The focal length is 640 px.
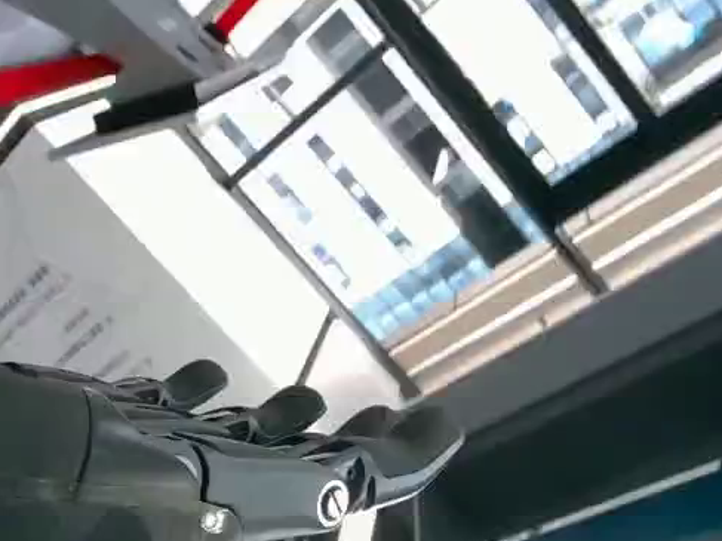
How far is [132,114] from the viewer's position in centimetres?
105.6

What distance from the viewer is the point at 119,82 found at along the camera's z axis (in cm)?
112.5

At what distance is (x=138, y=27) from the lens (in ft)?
3.513

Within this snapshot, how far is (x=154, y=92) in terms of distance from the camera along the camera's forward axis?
1.113 meters
